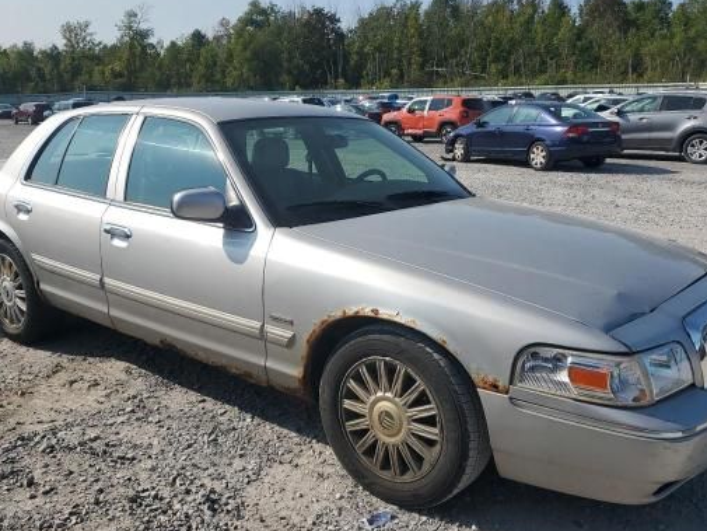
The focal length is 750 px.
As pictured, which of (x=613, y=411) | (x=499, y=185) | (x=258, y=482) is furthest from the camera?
(x=499, y=185)

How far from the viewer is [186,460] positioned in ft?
11.5

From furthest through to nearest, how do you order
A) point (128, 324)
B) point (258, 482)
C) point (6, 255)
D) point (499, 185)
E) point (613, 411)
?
point (499, 185), point (6, 255), point (128, 324), point (258, 482), point (613, 411)

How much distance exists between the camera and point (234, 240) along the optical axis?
3.47m

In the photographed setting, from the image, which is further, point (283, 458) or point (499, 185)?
point (499, 185)

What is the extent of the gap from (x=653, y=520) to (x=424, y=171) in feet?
7.42

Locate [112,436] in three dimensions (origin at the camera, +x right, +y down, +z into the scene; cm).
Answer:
(-121, 86, 374)

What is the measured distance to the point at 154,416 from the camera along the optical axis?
3.95 meters

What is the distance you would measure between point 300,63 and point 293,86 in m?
2.58

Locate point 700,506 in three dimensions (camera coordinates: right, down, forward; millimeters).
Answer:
(1438, 998, 3071)

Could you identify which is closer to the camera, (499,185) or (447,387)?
(447,387)

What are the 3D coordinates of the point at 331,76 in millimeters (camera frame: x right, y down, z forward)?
(-2396, -20250, 80101)

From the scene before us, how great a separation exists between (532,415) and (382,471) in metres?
0.76

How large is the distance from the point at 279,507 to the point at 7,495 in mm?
1181

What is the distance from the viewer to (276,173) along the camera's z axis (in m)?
3.73

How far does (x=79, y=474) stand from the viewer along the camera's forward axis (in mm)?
3373

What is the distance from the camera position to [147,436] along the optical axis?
147 inches

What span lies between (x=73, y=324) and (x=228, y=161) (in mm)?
2131

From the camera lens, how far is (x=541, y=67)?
6667 cm

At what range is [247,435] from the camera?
12.3ft

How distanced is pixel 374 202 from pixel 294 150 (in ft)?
1.78

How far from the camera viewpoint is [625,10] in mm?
72010
